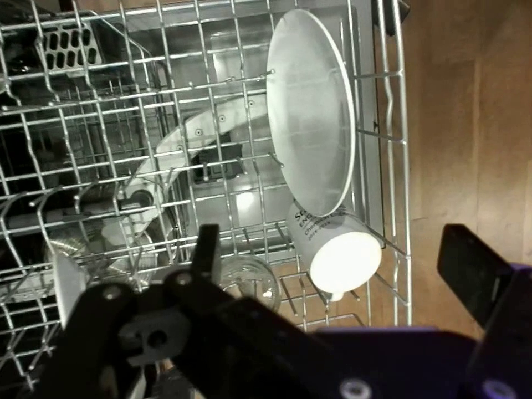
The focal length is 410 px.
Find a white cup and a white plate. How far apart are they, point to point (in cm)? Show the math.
White cup: pixel (336, 244), depth: about 41.4 cm
White plate: pixel (310, 96), depth: about 39.2 cm
Difference in the image plane: about 14.9 cm
Depth difference = 41.4 - 39.2 = 2.2 cm
Straight-line distance = sqrt(difference in the image plane^2 + depth difference^2) = sqrt(14.9^2 + 2.2^2) = 15.1 cm
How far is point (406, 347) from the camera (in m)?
0.091
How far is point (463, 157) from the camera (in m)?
1.145
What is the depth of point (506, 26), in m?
1.067
